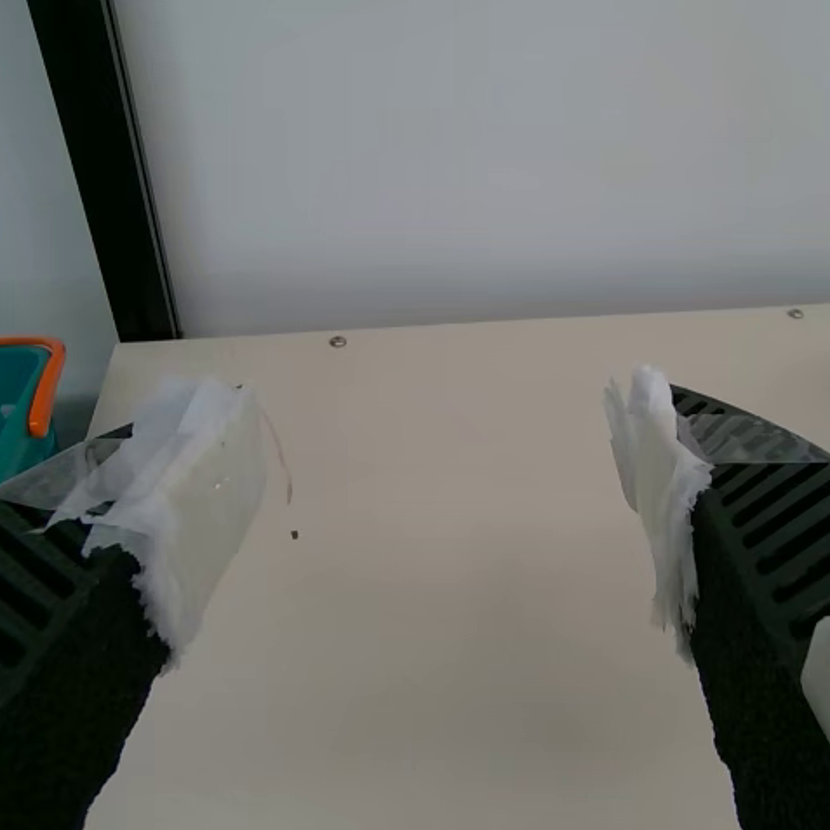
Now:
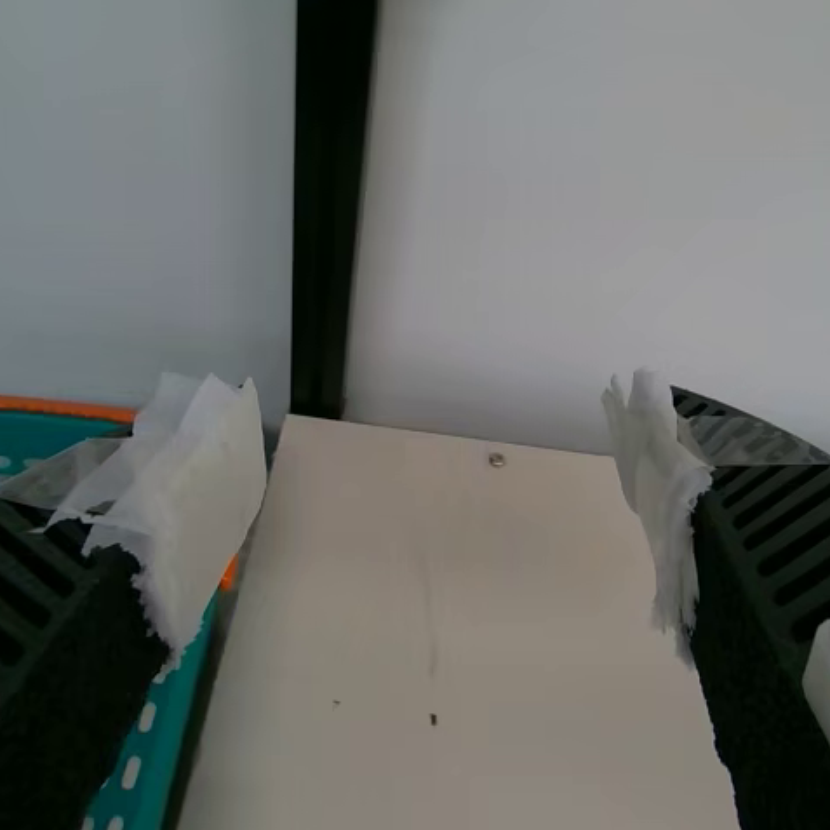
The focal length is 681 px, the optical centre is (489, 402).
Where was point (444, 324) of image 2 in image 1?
[257, 225]
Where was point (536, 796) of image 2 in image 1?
[415, 582]
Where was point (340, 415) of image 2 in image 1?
[172, 333]
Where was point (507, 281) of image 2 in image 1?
[302, 162]
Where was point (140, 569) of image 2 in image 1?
on the gripper
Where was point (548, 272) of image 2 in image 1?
[339, 145]
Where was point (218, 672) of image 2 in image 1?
hidden
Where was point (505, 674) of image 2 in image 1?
[369, 496]
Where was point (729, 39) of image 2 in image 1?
out of view
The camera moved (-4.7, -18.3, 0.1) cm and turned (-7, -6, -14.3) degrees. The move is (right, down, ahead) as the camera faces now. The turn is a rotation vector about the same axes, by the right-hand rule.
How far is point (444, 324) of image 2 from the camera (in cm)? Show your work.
Same point in image 1: (257, 225)
Lens distortion: small
Without the rotation = (257, 225) rotated by (7, 6, 14.3) degrees = (387, 95)
Disparity in y = 95 - 324 = -229 px
Pixels from centre = 95 - 402 = -307 px
Depth = (focal length × move down - pixels from centre × move ahead) / disparity = (681 × (-18.3) - (-307) × 0.1) / (-229) = (-12462.3 - (-30.7)) / (-229) = -12431.6 / (-229) = 54.3 cm
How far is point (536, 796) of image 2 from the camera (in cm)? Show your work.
Same point in image 1: (415, 582)
Lens distortion: small
Without the rotation = (415, 582) rotated by (7, 6, 14.3) degrees = (456, 481)
Disparity in y = 481 - 796 = -315 px
Pixels from centre = 481 - 402 = 79 px
Depth = (focal length × move down - pixels from centre × move ahead) / disparity = (681 × (-18.3) - 79 × 0.1) / (-315) = (-12462.3 - 7.9) / (-315) = -12470.2 / (-315) = 39.6 cm
